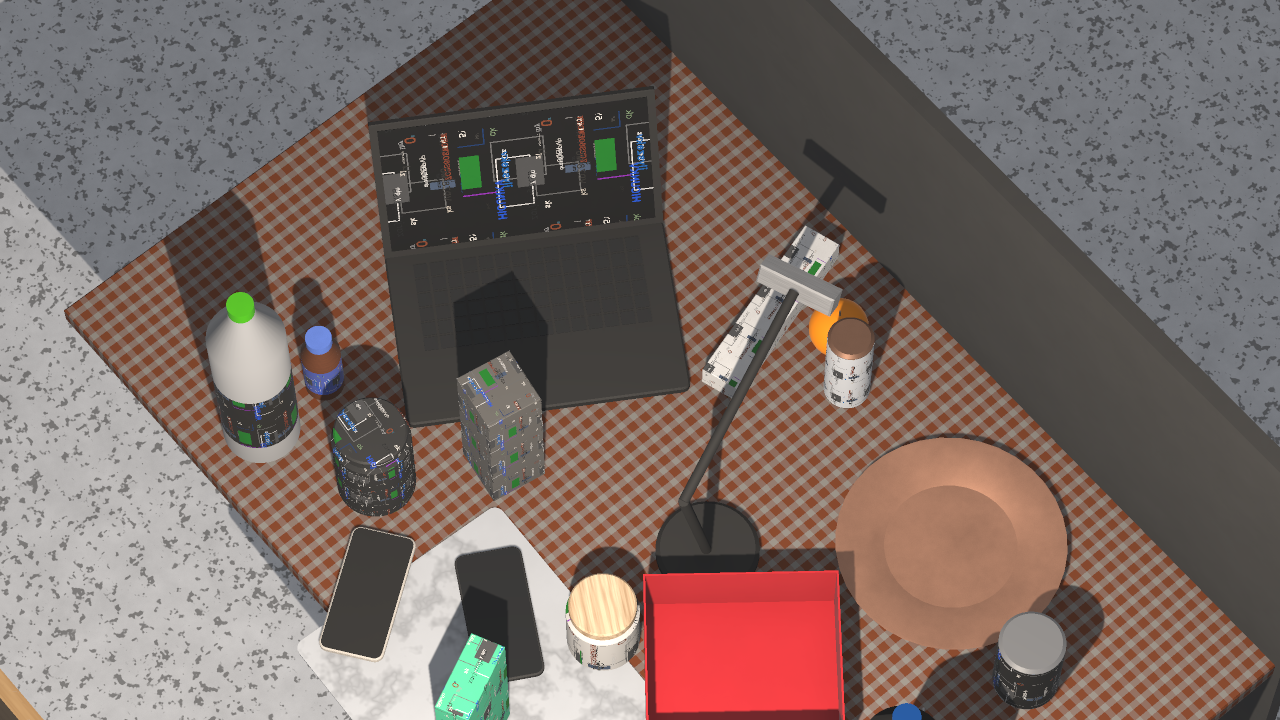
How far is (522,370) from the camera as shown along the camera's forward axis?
17.167ft

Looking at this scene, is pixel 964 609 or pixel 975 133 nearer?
pixel 964 609

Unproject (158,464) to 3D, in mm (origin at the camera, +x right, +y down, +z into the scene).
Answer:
(-635, 138, 6042)

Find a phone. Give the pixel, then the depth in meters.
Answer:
(501,607), 5.104 meters

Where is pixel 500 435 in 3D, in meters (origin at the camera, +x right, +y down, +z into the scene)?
(-0.153, 0.083, 5.033)

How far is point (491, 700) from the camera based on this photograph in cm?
492.5

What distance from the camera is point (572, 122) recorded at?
204.62 inches

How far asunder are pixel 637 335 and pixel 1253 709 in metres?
0.822

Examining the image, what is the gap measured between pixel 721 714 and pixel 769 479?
294 millimetres

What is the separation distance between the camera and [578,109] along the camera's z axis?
5.186 m

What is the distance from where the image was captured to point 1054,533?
5.140 metres

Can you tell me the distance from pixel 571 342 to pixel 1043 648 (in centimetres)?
67.4

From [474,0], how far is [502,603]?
1.469 metres

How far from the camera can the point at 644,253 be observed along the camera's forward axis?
5.299 m

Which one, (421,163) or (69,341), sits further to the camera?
(69,341)

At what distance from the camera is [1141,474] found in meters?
5.055

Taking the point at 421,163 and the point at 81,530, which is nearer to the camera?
the point at 421,163

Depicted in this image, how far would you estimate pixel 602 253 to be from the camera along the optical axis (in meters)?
5.299

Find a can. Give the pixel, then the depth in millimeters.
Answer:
(848,362), 5113 millimeters
